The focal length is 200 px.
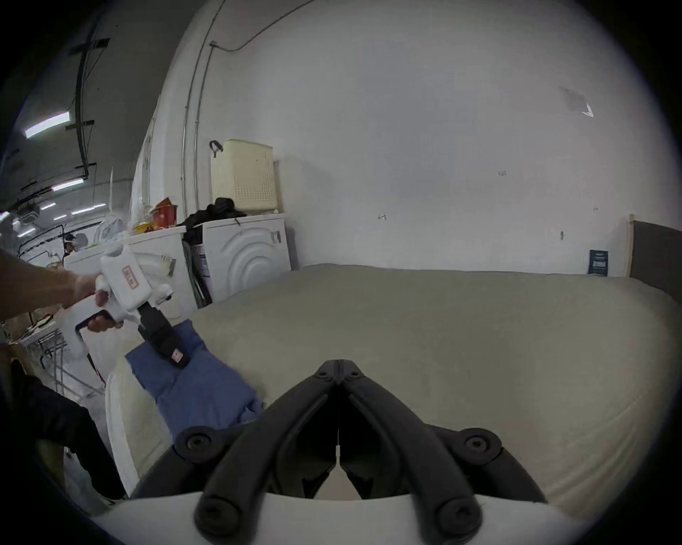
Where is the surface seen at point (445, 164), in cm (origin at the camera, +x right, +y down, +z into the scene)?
(50.2, -52.1, 79.5)

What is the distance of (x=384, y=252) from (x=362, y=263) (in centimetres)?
15.4

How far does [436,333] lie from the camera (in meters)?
0.380

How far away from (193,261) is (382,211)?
3.245 feet

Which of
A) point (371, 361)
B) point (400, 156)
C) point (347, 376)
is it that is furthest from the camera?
point (400, 156)

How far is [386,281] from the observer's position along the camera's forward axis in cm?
79.9

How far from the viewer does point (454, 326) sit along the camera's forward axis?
1.292ft

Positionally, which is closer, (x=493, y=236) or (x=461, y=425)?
(x=461, y=425)

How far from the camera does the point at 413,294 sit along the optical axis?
0.615 m

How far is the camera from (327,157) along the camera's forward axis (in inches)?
42.72

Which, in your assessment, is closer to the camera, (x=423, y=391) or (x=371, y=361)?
(x=423, y=391)

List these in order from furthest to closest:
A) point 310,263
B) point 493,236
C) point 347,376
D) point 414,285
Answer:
point 310,263, point 493,236, point 414,285, point 347,376

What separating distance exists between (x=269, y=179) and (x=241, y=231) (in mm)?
488

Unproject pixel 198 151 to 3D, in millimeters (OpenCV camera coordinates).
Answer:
(-1295, -1102, 1309)

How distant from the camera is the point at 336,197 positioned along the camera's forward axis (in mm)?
1130

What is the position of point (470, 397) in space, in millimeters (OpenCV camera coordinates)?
(179, 172, 205)

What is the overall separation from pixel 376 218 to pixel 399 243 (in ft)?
0.598

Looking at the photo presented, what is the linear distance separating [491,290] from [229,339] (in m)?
0.792

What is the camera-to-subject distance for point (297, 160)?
3.893 feet

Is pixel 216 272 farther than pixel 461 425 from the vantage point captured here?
Yes

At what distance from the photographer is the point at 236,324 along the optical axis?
0.520m

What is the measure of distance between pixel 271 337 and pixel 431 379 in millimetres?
352

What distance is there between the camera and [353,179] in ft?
3.439
